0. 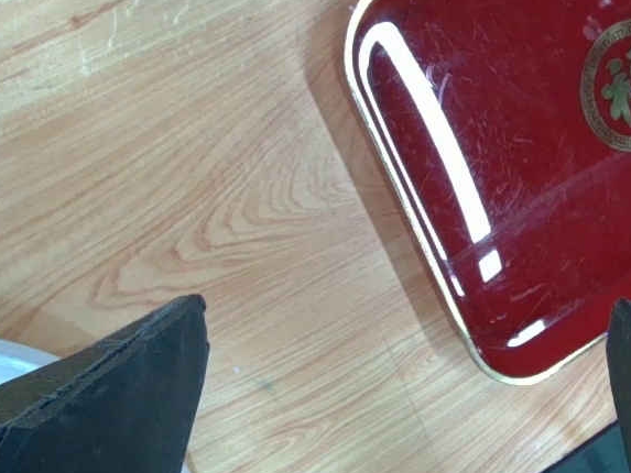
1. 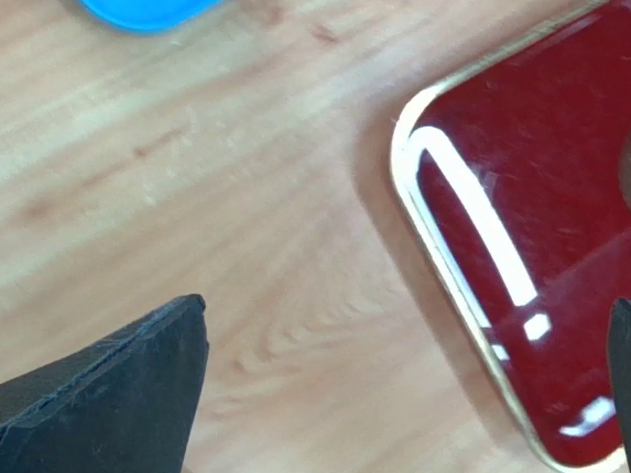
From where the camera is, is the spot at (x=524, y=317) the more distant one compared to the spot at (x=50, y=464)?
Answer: Yes
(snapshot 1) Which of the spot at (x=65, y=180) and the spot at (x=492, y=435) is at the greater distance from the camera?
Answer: The spot at (x=492, y=435)
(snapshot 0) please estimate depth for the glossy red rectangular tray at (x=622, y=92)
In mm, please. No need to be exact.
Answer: Roughly 288 mm
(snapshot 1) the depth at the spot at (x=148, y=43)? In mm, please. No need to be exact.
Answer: Roughly 247 mm
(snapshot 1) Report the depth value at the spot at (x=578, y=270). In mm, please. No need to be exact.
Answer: Roughly 285 mm
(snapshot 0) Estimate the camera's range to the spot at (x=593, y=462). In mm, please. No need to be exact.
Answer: Roughly 320 mm
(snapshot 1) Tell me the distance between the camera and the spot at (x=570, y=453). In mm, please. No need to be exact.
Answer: Roughly 280 mm
